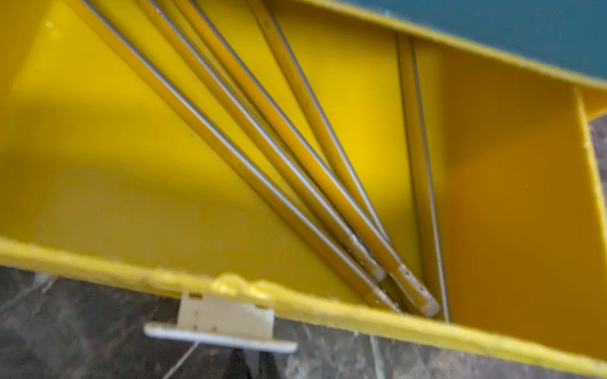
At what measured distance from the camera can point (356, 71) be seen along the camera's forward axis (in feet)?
0.536

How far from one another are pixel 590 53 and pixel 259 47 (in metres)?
0.110

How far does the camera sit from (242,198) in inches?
5.37

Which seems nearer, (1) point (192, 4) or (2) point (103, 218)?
(2) point (103, 218)

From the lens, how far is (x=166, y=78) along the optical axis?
0.437 ft

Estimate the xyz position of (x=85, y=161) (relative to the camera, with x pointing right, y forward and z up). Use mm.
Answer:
(-81, 119, 10)

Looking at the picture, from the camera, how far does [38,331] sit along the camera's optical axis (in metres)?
0.108

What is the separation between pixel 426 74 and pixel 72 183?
15.7 cm

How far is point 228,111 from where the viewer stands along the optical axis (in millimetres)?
142

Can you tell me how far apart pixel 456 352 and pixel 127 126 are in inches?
6.12

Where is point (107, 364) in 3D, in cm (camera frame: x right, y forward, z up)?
(-6.6, 11.3, -5.5)

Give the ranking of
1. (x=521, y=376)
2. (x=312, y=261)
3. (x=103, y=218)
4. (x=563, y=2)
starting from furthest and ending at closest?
1. (x=521, y=376)
2. (x=312, y=261)
3. (x=103, y=218)
4. (x=563, y=2)

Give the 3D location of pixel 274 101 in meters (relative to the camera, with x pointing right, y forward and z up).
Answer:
(-0.013, 0.145, 0.035)

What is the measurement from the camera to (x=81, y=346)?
0.111 metres

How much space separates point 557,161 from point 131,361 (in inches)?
5.86

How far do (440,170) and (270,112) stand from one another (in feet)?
0.253

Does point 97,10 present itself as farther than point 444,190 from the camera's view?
No

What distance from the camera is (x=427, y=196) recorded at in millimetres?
156

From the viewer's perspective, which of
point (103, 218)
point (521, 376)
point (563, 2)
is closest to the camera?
point (563, 2)

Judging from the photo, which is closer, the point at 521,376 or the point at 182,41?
the point at 182,41

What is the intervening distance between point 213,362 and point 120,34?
0.123 metres

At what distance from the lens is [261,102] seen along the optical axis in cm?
14.4

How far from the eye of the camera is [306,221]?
13.8 centimetres
